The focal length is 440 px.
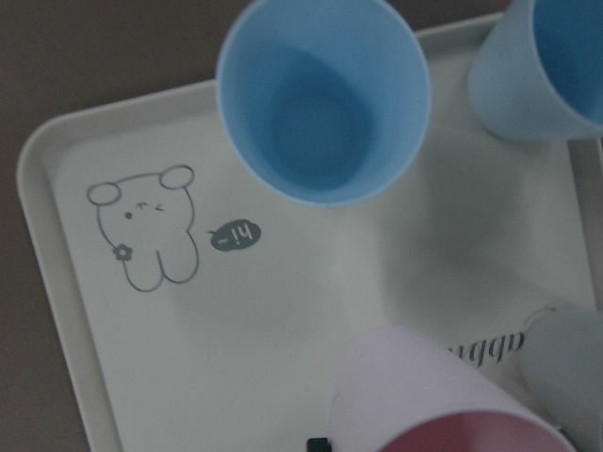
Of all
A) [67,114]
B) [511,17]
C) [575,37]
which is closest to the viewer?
[511,17]

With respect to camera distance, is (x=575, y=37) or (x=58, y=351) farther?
(x=58, y=351)

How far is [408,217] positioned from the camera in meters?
0.243

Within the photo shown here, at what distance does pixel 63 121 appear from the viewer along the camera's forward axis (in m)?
0.229

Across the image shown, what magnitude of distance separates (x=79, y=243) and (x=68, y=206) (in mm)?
21

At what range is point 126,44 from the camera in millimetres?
237

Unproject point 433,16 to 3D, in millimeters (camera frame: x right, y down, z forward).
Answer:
(70, -113, 234)

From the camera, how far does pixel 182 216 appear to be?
24.2 cm

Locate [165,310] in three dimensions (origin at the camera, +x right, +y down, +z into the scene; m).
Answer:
(-0.077, 0.046, 0.246)

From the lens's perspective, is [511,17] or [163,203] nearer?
[511,17]

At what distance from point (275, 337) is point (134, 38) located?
18.2 centimetres

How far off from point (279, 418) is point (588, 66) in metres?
0.245

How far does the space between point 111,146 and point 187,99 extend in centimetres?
5.0

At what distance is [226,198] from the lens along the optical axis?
0.793ft

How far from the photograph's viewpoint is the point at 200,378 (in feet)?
0.815

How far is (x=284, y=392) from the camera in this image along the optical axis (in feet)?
0.819

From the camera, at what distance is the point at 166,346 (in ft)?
0.810

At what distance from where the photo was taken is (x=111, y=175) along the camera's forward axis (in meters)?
0.240

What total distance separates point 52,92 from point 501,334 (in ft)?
0.928

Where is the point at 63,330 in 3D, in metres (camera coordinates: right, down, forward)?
(-0.131, 0.057, 0.241)

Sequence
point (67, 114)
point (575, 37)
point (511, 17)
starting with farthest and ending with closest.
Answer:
1. point (67, 114)
2. point (575, 37)
3. point (511, 17)

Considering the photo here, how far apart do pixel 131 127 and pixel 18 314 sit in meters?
0.123

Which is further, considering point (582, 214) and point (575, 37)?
point (582, 214)
